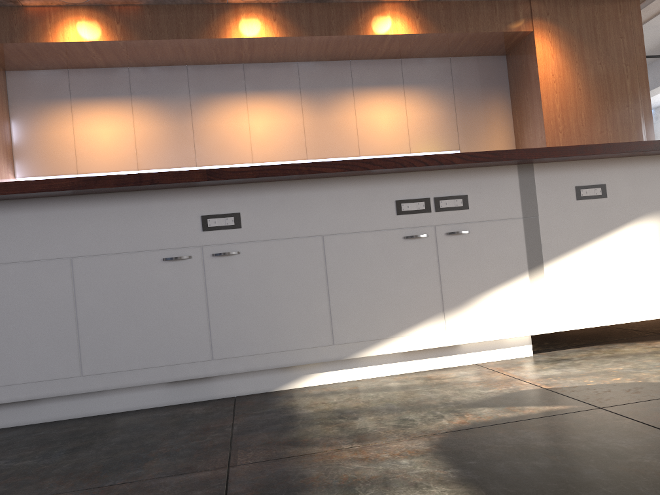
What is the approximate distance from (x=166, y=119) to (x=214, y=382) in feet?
10.6

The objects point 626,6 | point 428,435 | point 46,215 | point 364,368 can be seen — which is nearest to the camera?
point 428,435

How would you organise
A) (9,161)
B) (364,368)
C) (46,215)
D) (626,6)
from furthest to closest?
(626,6)
(9,161)
(364,368)
(46,215)

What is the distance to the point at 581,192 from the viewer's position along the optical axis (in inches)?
108

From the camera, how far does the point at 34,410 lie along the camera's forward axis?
7.87 feet

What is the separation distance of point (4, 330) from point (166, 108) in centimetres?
317

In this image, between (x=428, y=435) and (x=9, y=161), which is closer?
(x=428, y=435)

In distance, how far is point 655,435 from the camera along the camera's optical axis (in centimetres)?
141

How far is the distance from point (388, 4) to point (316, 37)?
685 mm

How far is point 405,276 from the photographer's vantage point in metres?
2.59

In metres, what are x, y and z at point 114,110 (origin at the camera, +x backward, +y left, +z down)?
(-5.05, 1.83, -1.16)

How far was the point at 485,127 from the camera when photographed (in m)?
5.53

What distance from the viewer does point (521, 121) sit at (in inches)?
213

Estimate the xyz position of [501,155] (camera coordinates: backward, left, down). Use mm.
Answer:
(-2565, -764, -409)

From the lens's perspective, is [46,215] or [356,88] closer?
[46,215]

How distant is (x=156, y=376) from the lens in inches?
95.2

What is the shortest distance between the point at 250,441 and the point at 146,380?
82cm

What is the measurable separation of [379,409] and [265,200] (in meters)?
1.04

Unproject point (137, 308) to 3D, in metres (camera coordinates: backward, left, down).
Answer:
(-2.42, 0.80, 0.25)

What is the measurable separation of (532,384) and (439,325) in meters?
0.57

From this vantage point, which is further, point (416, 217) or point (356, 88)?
point (356, 88)

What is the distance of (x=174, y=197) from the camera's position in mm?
2469

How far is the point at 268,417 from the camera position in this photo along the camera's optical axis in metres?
2.06
